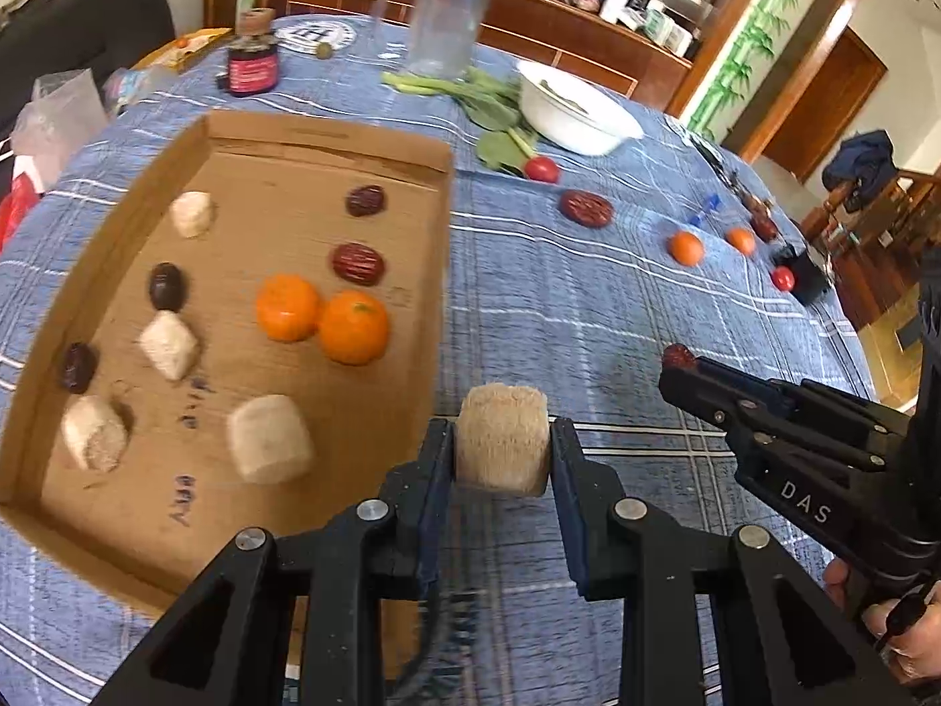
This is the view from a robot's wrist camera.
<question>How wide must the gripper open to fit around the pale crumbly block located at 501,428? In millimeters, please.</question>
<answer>26 millimeters.</answer>
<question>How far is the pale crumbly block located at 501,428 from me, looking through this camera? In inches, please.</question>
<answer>4.3 inches.</answer>
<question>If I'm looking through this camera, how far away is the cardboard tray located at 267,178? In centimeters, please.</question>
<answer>25.0 centimeters.</answer>
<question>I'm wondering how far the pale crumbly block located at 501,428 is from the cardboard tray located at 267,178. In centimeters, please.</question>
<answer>25.7 centimeters.</answer>
